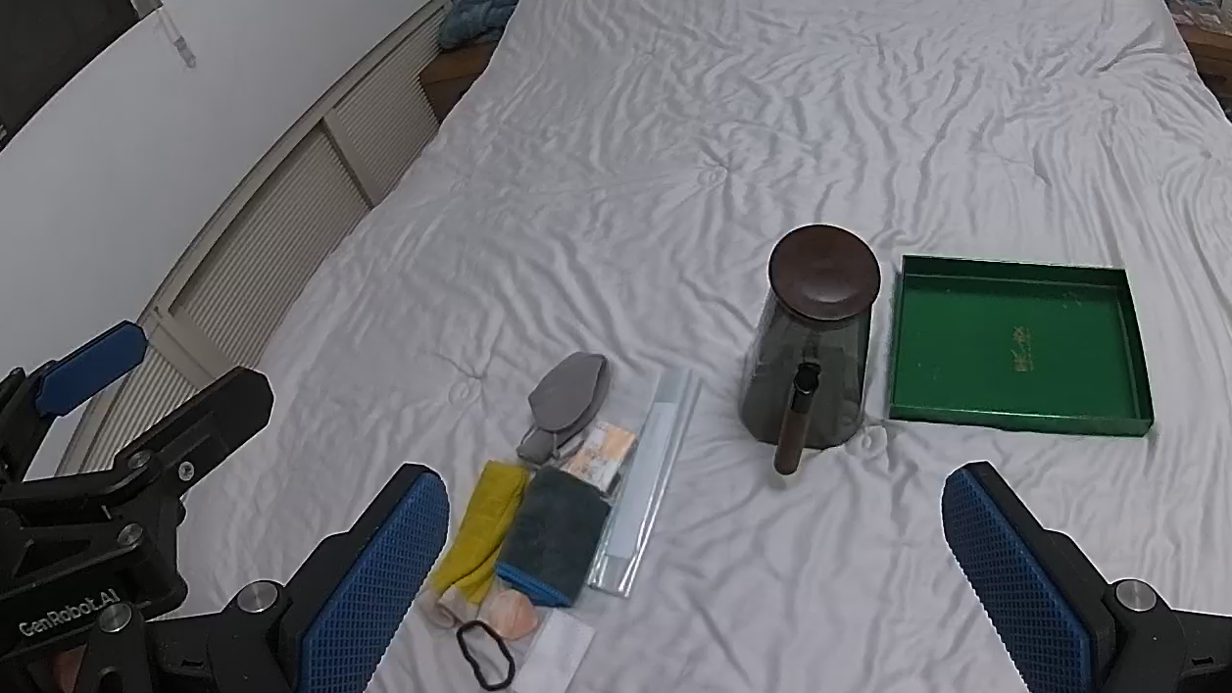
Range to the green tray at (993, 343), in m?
0.618 meters

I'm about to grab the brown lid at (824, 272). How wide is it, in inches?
3.4 inches

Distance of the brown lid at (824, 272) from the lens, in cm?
45.1 centimeters

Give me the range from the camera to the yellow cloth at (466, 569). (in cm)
53.2 centimeters

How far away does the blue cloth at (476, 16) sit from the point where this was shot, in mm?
1799 millimeters

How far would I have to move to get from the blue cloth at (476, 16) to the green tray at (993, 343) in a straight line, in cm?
189.2 centimeters

